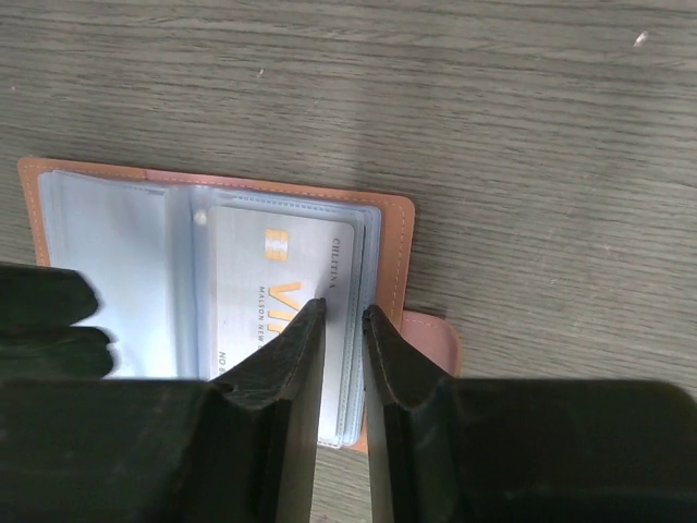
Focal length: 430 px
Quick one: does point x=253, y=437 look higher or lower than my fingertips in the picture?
Lower
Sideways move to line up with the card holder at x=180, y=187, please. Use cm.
Left 6.0 cm
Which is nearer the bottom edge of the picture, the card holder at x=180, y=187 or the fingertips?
The fingertips
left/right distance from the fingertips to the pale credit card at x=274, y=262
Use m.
Left 0.024 m
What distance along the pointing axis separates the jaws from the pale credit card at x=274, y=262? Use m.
0.015 m
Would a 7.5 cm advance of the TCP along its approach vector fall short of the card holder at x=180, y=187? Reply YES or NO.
NO
